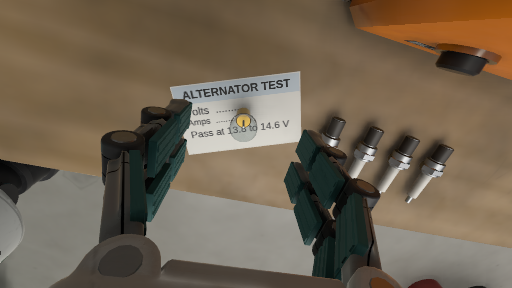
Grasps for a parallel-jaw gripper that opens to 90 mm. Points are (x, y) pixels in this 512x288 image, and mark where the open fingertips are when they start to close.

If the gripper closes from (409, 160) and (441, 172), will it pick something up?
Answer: Yes

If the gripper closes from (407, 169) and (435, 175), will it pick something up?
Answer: Yes

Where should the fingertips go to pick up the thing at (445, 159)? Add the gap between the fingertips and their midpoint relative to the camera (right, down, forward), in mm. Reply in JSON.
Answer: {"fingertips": [[406, 163], [446, 167]], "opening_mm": 54, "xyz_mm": [206, 26, 264]}

